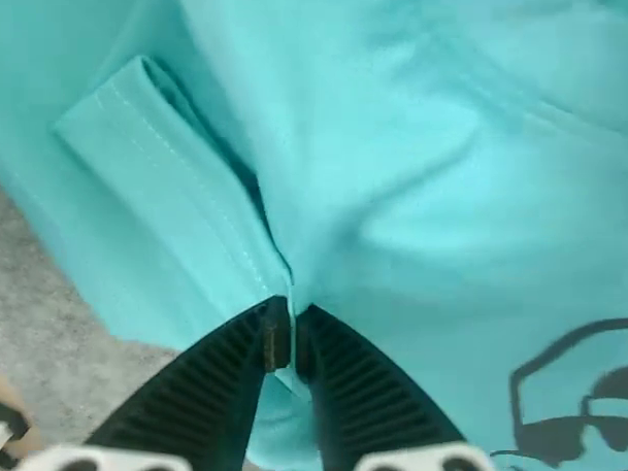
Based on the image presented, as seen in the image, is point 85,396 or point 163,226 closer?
point 163,226

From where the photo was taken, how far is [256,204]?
126 mm

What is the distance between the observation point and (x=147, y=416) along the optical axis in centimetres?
8.5

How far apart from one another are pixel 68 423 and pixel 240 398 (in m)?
0.160

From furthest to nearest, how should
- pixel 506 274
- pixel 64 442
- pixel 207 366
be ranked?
pixel 64 442 > pixel 506 274 > pixel 207 366

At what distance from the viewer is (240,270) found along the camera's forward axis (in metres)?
0.135

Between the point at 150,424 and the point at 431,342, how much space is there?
8.6 centimetres

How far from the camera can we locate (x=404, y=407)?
90 millimetres

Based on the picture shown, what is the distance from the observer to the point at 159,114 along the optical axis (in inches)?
4.55

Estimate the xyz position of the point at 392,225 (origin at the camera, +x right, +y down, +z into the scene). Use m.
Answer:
(0.020, -0.003, 0.120)

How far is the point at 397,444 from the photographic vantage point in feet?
0.267

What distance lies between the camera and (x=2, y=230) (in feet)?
0.506

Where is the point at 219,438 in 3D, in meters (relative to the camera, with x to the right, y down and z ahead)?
(-0.017, 0.036, 0.083)

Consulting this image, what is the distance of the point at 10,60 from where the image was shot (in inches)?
4.49

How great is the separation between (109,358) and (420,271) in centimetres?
12.8

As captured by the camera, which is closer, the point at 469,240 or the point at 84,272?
the point at 469,240

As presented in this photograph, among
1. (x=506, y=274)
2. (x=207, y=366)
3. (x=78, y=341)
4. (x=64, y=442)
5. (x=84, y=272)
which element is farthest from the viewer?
(x=64, y=442)

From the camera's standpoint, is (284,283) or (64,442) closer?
(284,283)

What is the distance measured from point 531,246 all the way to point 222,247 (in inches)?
3.25

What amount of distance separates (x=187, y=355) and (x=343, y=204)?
51 millimetres

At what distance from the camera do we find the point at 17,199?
0.460ft

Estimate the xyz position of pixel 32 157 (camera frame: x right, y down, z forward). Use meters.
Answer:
(-0.077, -0.021, 0.128)
